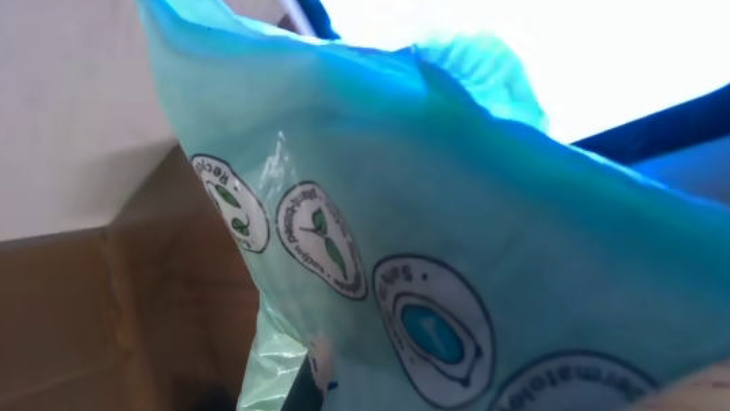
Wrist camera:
Prompt: Distance from camera: which is greater, the packet at (x=473, y=271) or the spot at pixel (x=177, y=232)?
Response: the spot at pixel (x=177, y=232)

Prompt: Would you say the spot at pixel (x=180, y=393) lies more than 0.2m from where the camera is?
Response: yes

Prompt: Distance from the spot at pixel (x=374, y=21) to the packet at (x=473, y=271) in meters? No need to be exact.
Response: 0.15m

Prompt: I need to know if the spot at pixel (x=441, y=399) is closer than 0.025m to the camera.
Response: no

Prompt: the spot at pixel (x=328, y=334) vs the spot at pixel (x=29, y=364), which is further away
Response: the spot at pixel (x=29, y=364)

Prompt: The spot at pixel (x=374, y=21) vs the spot at pixel (x=250, y=177): is the first one nearer the camera?
Response: no

Prompt: Could you work out the distance between the spot at pixel (x=29, y=364) and the spot at pixel (x=328, y=334) in meters? No need to be exact.
Response: 0.79m

